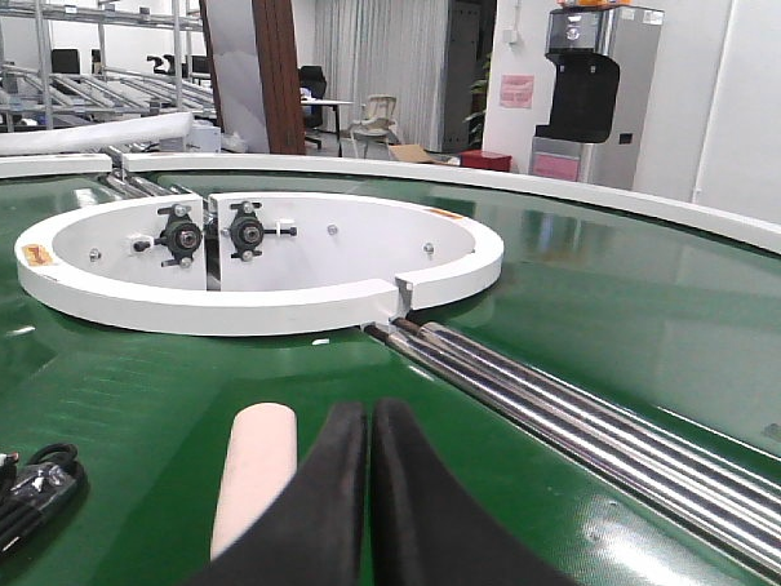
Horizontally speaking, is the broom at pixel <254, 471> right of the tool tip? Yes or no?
No
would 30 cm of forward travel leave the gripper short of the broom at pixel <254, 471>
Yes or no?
No
